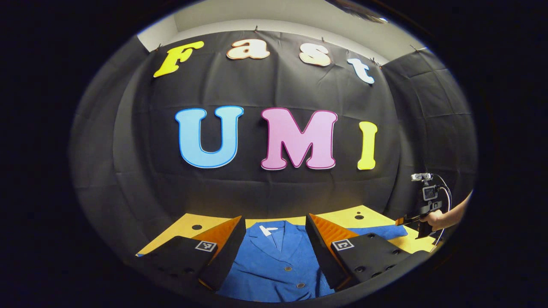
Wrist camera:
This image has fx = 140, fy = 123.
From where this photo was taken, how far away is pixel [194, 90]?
49.8 cm
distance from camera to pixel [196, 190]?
58.5 cm
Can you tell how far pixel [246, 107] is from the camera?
55.5 cm
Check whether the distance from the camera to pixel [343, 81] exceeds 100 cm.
no
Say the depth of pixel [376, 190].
75.9 cm
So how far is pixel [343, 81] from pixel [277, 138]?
55.8 cm
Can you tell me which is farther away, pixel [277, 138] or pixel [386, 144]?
pixel [386, 144]
